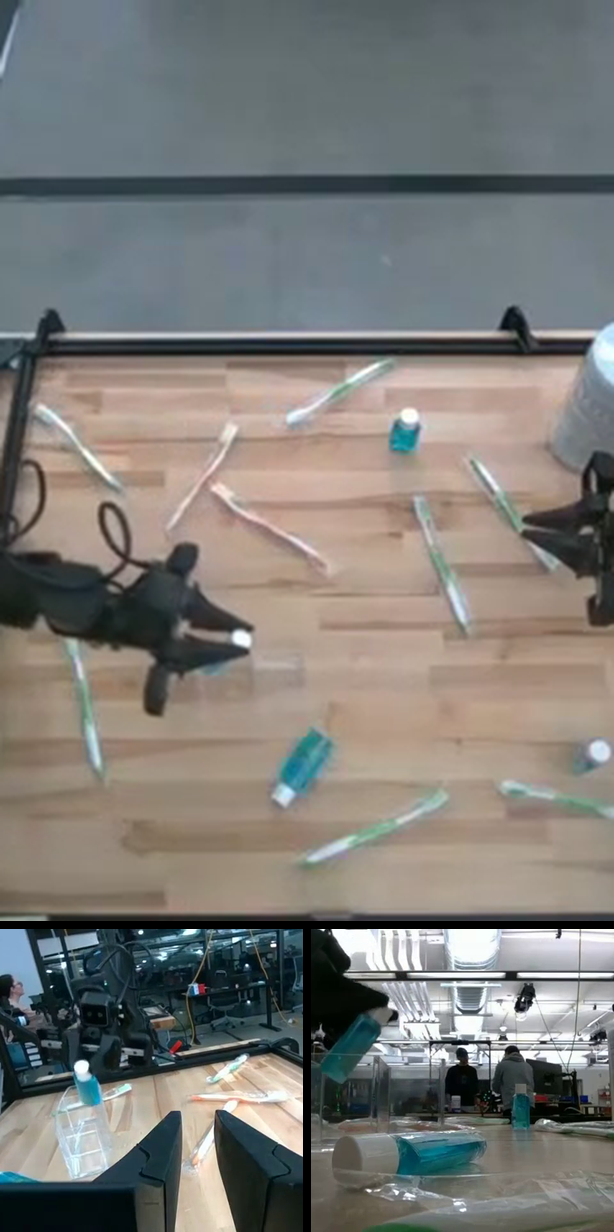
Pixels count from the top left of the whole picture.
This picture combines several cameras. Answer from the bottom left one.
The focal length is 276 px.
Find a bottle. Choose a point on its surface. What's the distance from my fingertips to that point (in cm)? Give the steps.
Where the fingertips would meet: at (204, 1126), depth ≈ 10.9 cm
Bottle: at (84, 1085), depth ≈ 36.6 cm
Ahead = object depth - fingertip depth = 36.6 - 10.9 = 25.7 cm
Right of the fingertips ≈ -13.4 cm
Down from the fingertips ≈ -1.1 cm
Distance = sqrt(ahead^2 + right^2 + down^2) = sqrt(25.7^2 + (-13.4)^2 + (-1.1)^2) = 29.0 cm
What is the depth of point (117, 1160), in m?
0.413
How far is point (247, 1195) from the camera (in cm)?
7.9
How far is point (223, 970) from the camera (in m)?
4.221
